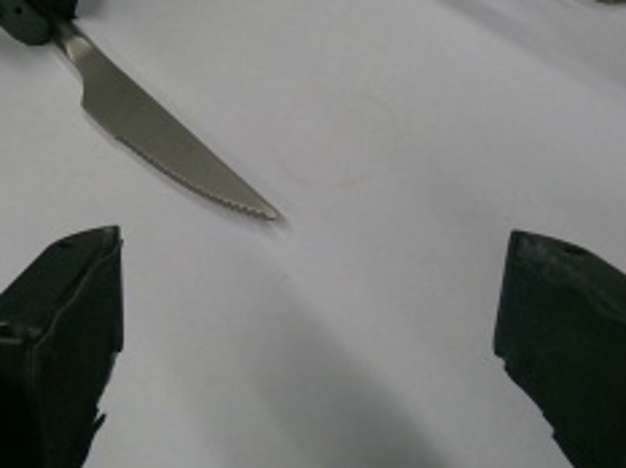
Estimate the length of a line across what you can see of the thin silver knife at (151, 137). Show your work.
True size ~ 1.8 cm
Edges: (138, 152), (170, 116)
Apparent size = sqrt((170 - 138)**2 + (152 - 116)**2) = 48 px
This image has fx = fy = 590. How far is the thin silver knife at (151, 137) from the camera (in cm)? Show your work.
Distance from the camera = focal length * true size / apparent size = 590 * 1.8 / 48 = 22.1 cm
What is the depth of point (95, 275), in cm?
8.0
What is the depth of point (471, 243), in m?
0.157
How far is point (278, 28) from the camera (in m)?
0.222
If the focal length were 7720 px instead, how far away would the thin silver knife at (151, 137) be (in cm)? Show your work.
Distance from the camera = focal length * true size / apparent size = 7720 * 1.8 / 48 = 289.5 cm
